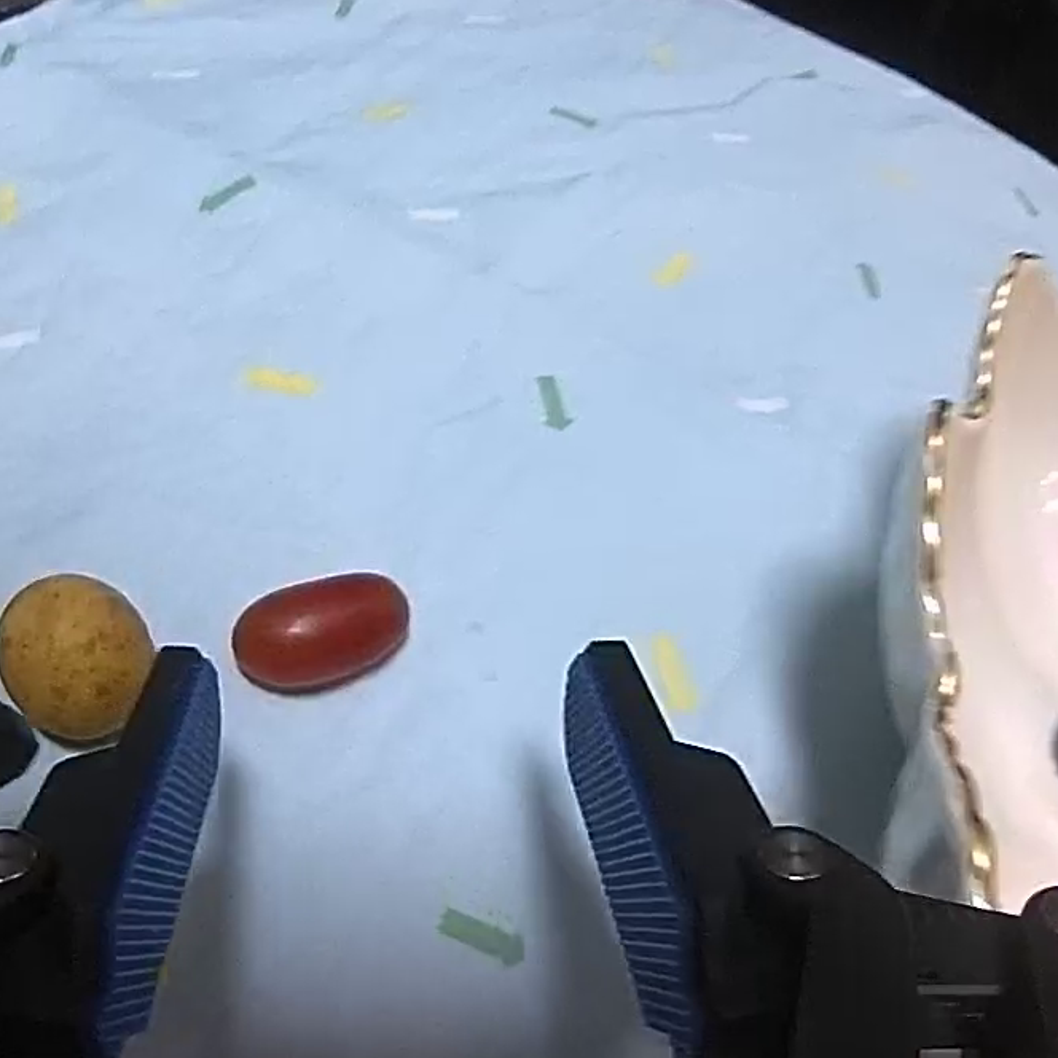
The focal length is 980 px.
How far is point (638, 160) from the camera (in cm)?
27.8
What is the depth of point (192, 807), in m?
0.10
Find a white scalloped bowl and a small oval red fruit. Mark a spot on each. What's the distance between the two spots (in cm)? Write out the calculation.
White scalloped bowl: at (1057, 504), depth ≈ 17.5 cm
Small oval red fruit: at (322, 633), depth ≈ 16.0 cm
Difference across the image ≈ 15.6 cm
Depth difference = 17.5 - 16.0 = 1.5 cm
Total distance = sqrt(difference across the image^2 + depth difference^2) = sqrt(15.6^2 + 1.5^2) = 15.7 cm
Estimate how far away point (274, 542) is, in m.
0.18
